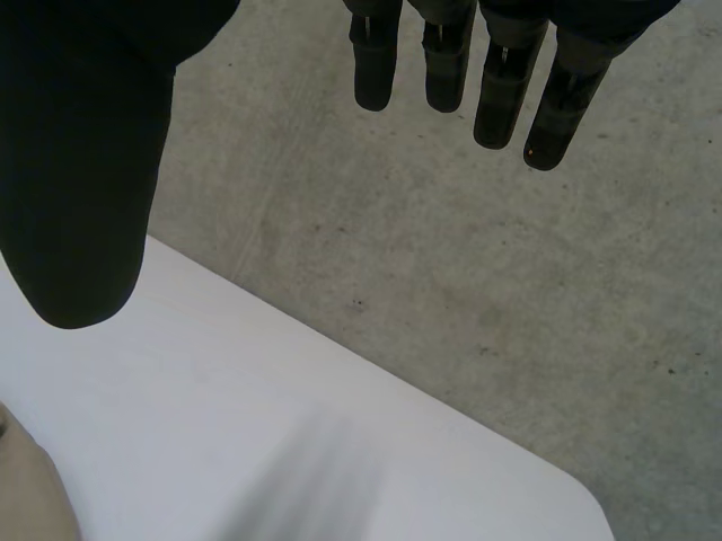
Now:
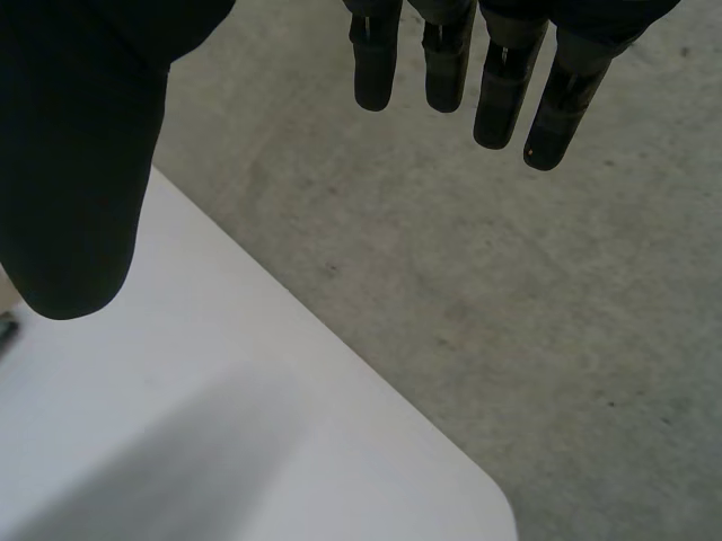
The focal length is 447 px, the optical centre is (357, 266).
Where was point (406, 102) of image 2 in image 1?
[394, 129]
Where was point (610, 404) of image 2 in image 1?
[670, 371]
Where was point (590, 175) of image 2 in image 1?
[586, 152]
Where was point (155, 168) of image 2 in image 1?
[172, 249]
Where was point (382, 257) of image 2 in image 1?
[405, 281]
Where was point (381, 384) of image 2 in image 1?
[435, 405]
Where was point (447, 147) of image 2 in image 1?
[440, 161]
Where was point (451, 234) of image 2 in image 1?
[466, 243]
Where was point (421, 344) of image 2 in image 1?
[464, 356]
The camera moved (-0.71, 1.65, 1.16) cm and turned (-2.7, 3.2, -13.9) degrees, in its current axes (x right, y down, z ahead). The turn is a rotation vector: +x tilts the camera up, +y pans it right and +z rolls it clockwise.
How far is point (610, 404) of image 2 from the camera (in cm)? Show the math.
Same point in image 1: (670, 371)
Lens distortion: small
With the camera's turn undone = (670, 371) rotated by (2.7, -3.2, 13.9) degrees = (601, 411)
Shift in x = 601 - 610 = -9 px, too small to triangulate
Depth ~ 63.2 cm
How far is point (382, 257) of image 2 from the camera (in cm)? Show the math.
Same point in image 1: (405, 281)
Lens distortion: small
With the camera's turn undone = (405, 281) rotated by (2.7, -3.2, 13.9) degrees = (378, 268)
Shift in y = 268 - 257 = 11 px
Pixels from centre = 268 - 266 = 2 px
Depth = (focal length * move down - pixels from centre * move ahead) / shift = (447 * 1.65 - 2 * 1.16) / 11 = (737.55 - 2.32) / 11 = 735.23 / 11 = 66.8 cm
